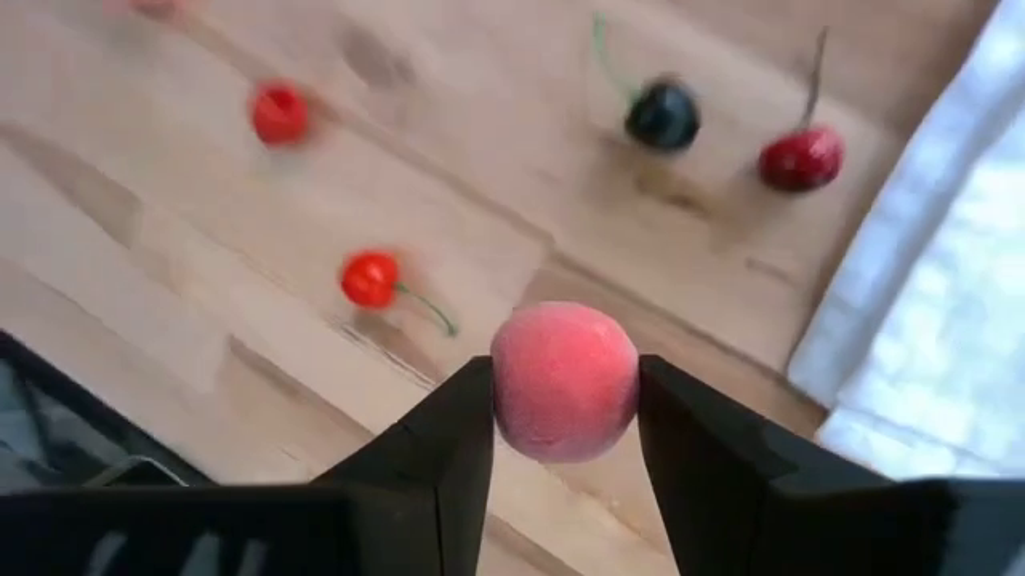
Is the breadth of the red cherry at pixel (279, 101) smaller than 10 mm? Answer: no
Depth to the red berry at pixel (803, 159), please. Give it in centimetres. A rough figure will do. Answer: Close to 16 cm.
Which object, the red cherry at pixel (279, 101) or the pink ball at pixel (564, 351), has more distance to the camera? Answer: The red cherry, I'd say.
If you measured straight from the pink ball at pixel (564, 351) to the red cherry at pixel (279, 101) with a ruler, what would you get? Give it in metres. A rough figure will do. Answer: Around 0.18 m.
